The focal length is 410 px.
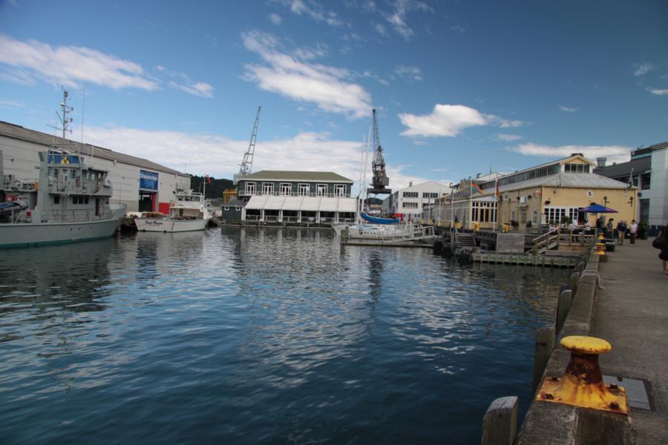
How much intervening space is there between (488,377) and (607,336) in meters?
2.57

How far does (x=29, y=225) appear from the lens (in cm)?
3091

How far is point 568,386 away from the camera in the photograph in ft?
13.7

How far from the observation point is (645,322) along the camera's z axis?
8070mm

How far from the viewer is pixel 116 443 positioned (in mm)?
6168

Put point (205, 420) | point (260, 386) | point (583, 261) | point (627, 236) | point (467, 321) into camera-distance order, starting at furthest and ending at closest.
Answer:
1. point (627, 236)
2. point (583, 261)
3. point (467, 321)
4. point (260, 386)
5. point (205, 420)

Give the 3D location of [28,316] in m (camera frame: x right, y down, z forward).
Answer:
(-9.29, 2.86, 12.48)

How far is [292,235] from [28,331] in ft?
148

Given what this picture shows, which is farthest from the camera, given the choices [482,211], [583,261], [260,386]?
[482,211]

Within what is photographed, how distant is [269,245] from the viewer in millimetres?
40219

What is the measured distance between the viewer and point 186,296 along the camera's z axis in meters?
16.0

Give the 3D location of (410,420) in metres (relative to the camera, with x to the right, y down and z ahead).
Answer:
(1.30, 3.39, 7.00)

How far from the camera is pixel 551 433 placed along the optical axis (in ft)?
11.8

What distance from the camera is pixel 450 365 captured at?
9477 millimetres

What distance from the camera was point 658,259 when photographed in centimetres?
1947

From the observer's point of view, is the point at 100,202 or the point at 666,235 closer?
the point at 666,235

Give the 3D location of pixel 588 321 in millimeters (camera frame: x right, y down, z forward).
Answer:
(4419, 1723, 7129)

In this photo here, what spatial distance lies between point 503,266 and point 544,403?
25371mm

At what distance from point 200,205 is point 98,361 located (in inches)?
2170

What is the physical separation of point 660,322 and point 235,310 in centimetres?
1145

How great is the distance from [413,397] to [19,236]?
3373cm

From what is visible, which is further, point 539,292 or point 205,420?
point 539,292

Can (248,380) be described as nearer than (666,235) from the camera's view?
Yes
